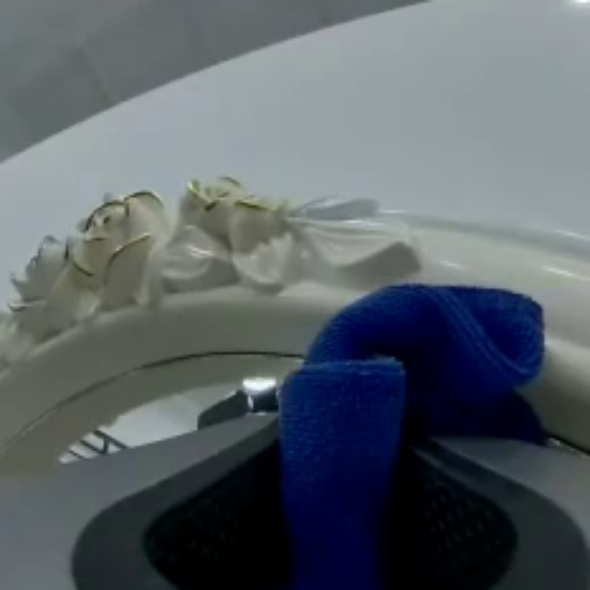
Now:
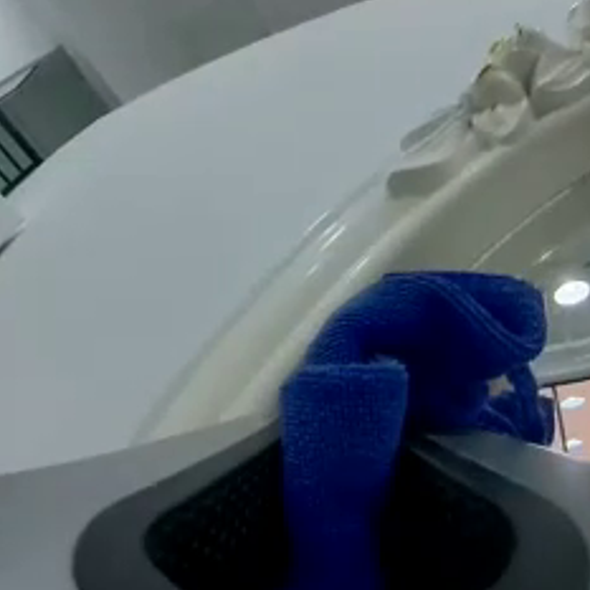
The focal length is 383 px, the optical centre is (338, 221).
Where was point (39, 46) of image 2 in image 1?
out of view
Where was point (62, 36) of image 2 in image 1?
out of view
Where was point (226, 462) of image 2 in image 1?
on the gripper
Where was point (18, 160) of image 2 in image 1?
out of view
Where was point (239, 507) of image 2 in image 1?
on the gripper
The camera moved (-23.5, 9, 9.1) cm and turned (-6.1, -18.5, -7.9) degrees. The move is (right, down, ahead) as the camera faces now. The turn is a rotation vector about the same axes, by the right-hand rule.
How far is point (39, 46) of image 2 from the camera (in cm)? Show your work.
Match in image 1: out of view, so can't triangulate
Depth: about 330.6 cm
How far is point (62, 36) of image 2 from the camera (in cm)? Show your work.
Match in image 1: out of view, so can't triangulate
Depth: about 352.9 cm
